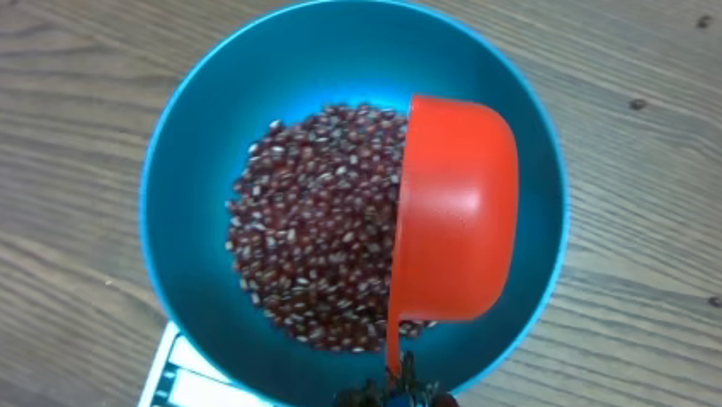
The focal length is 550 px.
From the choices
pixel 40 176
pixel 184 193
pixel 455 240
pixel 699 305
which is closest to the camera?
pixel 455 240

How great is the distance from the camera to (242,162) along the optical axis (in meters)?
0.277

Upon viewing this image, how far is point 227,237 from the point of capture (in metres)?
0.271

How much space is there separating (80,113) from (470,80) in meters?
0.227

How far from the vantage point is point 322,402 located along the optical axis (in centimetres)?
21.3

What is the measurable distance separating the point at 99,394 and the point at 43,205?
110 mm

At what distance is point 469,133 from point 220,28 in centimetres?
24.7

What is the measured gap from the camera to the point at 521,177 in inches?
9.51

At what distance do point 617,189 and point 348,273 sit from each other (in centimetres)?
17.2

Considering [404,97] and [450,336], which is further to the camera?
[404,97]

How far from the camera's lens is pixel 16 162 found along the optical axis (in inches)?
13.05

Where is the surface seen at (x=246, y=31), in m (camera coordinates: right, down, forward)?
(-0.045, -0.068, 0.226)

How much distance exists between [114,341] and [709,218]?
1.141ft

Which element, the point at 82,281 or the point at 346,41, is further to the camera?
the point at 82,281

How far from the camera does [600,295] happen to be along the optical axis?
1.003 ft

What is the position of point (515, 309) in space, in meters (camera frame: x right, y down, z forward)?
(0.064, 0.044, 0.224)

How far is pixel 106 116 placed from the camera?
33.4cm

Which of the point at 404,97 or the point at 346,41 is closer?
the point at 346,41

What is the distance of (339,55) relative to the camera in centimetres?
25.9

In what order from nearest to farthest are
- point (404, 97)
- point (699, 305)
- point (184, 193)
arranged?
point (184, 193) < point (404, 97) < point (699, 305)

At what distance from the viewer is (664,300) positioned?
0.996 feet

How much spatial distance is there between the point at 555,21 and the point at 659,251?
152mm

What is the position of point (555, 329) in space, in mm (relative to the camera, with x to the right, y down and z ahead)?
(111, 72, 304)
